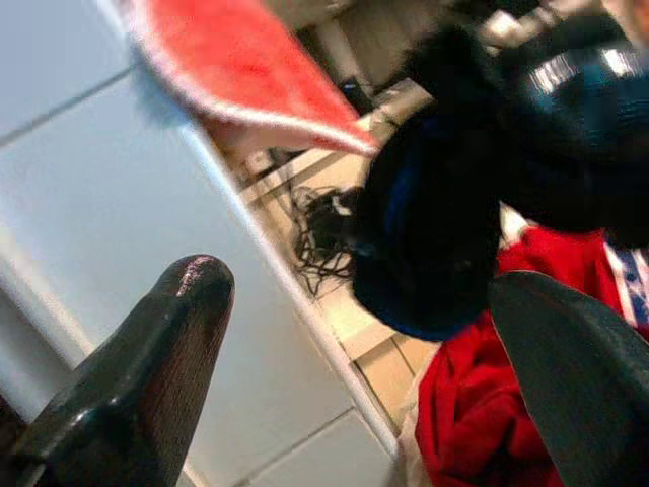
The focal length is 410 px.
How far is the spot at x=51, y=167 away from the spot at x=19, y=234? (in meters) Going straight from the spot at x=51, y=167 to the spot at x=19, y=234 covers 0.047 m.
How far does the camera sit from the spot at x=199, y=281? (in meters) The camera sees the spot at x=199, y=281 at a depth of 0.084 m.
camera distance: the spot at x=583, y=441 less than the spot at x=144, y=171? yes
